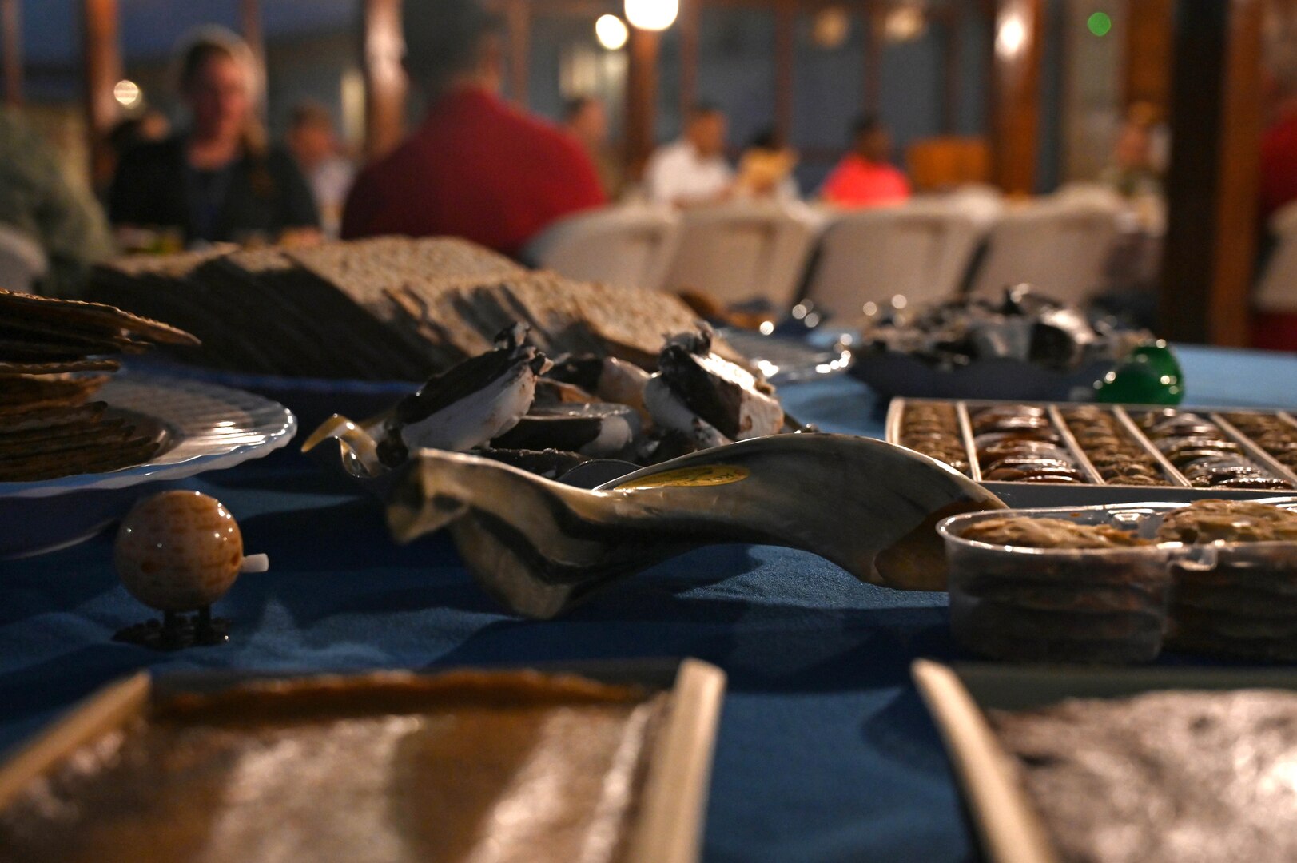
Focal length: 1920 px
the plastic container at column 1057, row 594 range from camera	96 cm
depth at the white chair at column 893, row 257	478 cm
the surface at column 732, row 518 camera depth	106 cm
viewer distance to the surface at column 29, row 327	113 cm
the surface at column 789, row 494 depth from viewpoint	108 cm
